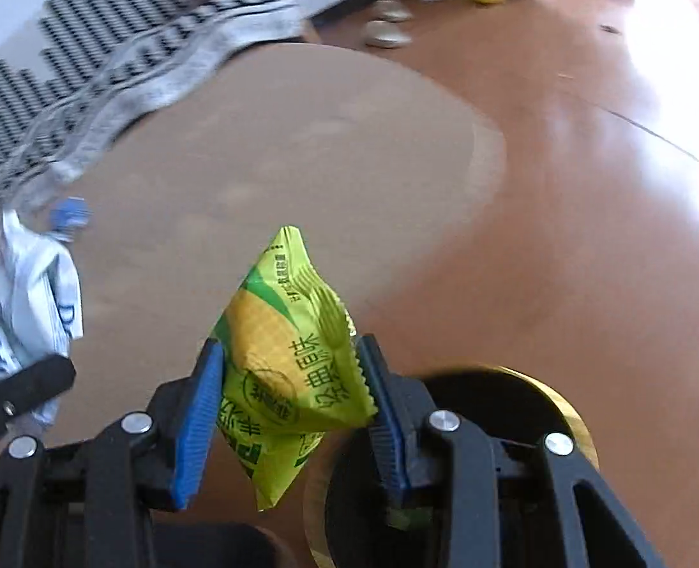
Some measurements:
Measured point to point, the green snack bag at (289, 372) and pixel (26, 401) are 4.8 in apart.
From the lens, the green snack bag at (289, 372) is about 4.2 in away.
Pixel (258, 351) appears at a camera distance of 4.3 in.
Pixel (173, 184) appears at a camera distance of 13.5 in.
